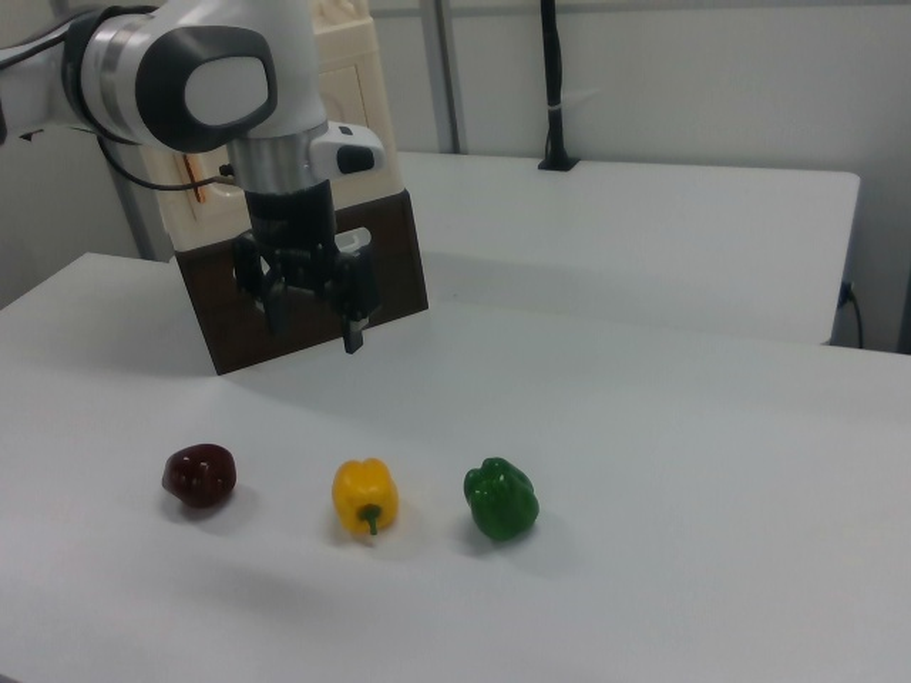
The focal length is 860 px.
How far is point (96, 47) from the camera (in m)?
0.632
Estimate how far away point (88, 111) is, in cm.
65.6
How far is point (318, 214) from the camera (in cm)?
75.3
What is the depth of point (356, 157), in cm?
73.8
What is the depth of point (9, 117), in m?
0.632
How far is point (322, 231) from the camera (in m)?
0.762
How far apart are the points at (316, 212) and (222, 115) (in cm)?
14.1
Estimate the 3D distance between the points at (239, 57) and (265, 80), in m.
0.029
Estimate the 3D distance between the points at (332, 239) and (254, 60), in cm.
18.6
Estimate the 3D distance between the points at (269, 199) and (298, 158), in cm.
5.2
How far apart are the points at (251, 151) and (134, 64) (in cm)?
12.4
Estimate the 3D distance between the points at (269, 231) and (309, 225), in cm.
3.5
